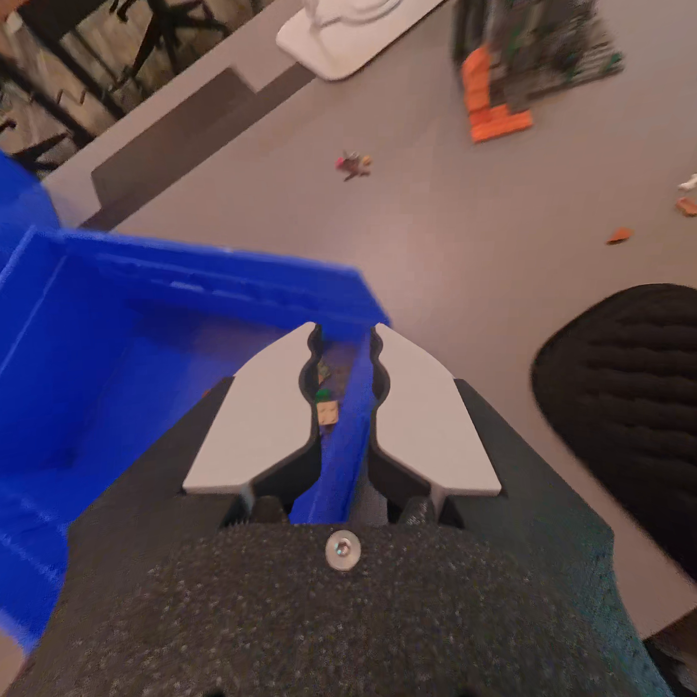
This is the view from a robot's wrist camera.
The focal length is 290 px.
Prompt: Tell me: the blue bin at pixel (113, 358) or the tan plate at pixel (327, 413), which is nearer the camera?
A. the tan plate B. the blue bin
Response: A.

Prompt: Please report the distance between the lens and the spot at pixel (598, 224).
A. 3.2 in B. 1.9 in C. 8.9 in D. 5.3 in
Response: C.

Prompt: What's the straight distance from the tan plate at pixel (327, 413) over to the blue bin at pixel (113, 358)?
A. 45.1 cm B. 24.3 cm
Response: B.

